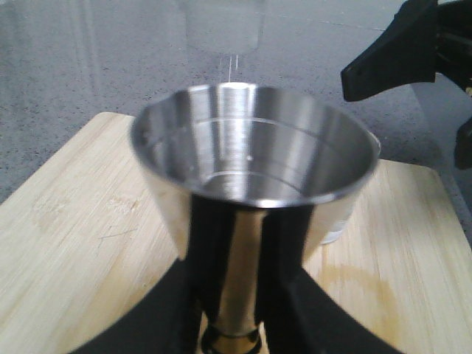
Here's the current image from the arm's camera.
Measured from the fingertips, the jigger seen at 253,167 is 1.6 in away.
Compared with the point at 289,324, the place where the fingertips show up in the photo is higher.
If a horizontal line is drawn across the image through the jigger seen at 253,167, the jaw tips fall below it.
